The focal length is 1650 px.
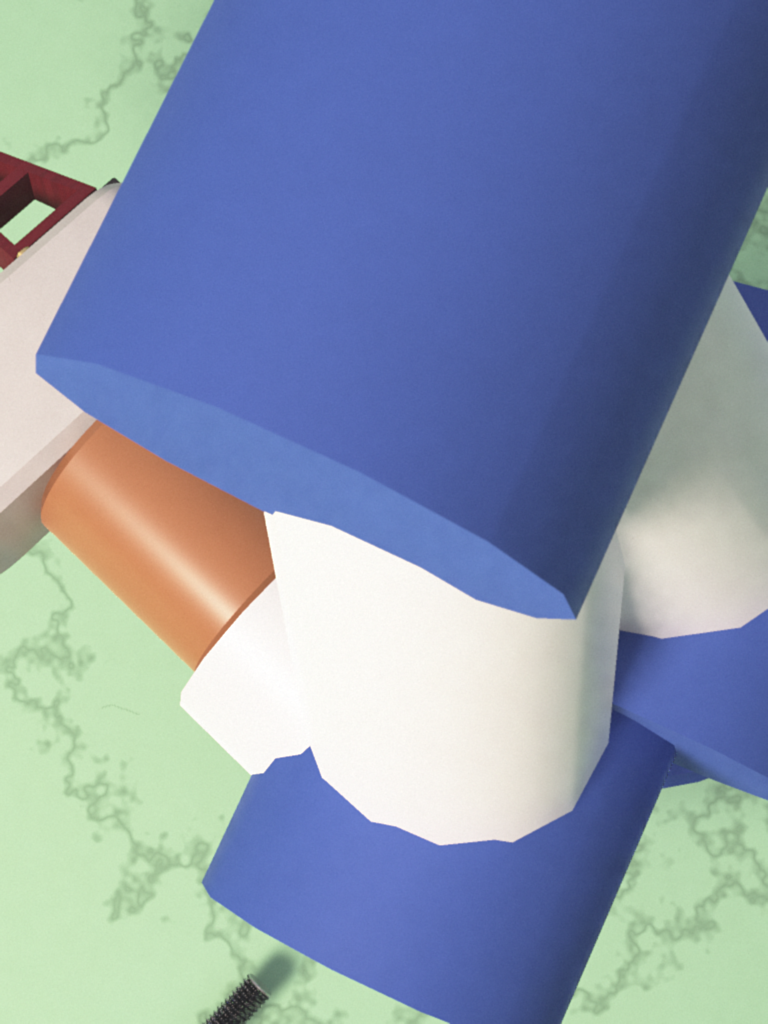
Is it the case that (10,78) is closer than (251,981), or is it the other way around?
(251,981)

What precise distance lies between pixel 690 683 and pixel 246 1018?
0.262 metres

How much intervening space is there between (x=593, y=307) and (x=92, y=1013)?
432mm

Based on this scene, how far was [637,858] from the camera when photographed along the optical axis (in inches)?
24.07

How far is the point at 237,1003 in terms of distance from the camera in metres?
0.588

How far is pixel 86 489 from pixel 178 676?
0.187 m

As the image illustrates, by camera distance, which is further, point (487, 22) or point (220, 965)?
point (220, 965)

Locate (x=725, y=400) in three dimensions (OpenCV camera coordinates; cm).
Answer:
(6.9, -2.2, 33.3)

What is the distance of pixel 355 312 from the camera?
244 millimetres

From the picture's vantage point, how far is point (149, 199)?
0.266 m

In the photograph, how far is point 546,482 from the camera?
0.257m

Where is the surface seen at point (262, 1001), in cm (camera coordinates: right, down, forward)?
(-4.3, 17.5, 59.1)

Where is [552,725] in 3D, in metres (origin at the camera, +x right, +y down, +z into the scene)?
(0.038, 0.049, 0.377)

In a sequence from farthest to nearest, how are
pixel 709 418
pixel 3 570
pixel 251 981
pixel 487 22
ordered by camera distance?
pixel 251 981, pixel 3 570, pixel 709 418, pixel 487 22

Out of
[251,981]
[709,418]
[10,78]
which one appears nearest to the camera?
[709,418]

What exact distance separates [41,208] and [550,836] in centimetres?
35.7

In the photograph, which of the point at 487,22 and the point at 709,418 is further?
the point at 709,418

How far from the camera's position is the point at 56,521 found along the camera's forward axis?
459 millimetres

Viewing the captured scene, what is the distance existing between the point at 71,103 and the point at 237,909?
14.30 inches

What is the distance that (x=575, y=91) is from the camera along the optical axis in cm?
25.2

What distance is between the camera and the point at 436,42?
251 mm

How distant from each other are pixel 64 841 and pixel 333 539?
1.094ft

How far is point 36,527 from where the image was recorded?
1.577ft
